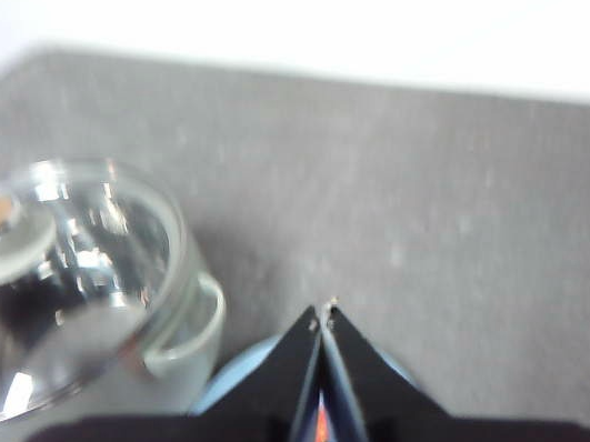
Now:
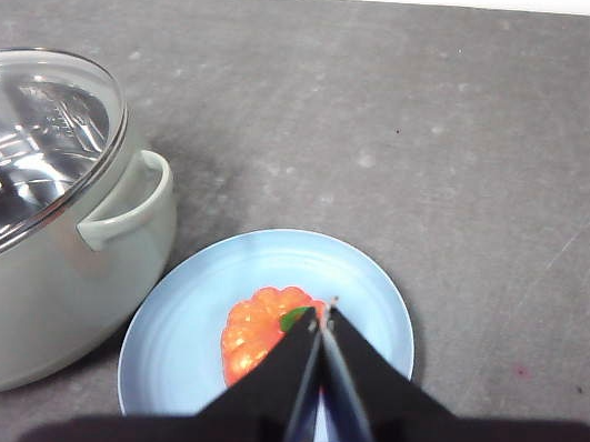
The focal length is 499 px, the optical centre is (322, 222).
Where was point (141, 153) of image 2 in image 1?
[198, 280]
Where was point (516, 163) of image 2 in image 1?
[541, 268]
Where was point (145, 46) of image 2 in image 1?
[190, 127]
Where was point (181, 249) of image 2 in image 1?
[224, 345]
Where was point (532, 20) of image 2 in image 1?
[557, 111]
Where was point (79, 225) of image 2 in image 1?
[145, 356]
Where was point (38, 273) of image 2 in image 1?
[108, 400]
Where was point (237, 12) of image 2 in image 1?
[275, 94]
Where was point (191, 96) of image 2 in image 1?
[233, 182]
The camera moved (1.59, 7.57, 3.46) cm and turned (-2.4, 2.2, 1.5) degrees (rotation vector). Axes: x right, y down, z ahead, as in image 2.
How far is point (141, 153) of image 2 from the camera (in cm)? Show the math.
Same point in image 1: (198, 280)
Lens distortion: small
Without the rotation = (198, 280) rotated by (2.4, -2.2, -1.5) degrees = (179, 263)
Shift in y = 263 - 153 = 110 px
Pixels from centre = 263 - 222 = 41 px
Depth = (focal length · move down - pixels from centre · move ahead) / shift = (499 · 7.57 - 41 · 3.46) / 110 = (3777.43 - 141.86) / 110 = 3635.57 / 110 = 33.1 cm
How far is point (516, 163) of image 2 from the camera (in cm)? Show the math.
Same point in image 1: (541, 268)
Lens distortion: small
Without the rotation = (541, 268) rotated by (2.4, -2.2, -1.5) degrees = (519, 241)
Shift in y = 241 - 163 = 78 px
Pixels from centre = 241 - 222 = 19 px
Depth = (focal length · move down - pixels from centre · move ahead) / shift = (499 · 7.57 - 19 · 3.46) / 78 = (3777.43 - 65.74) / 78 = 3711.69 / 78 = 47.6 cm
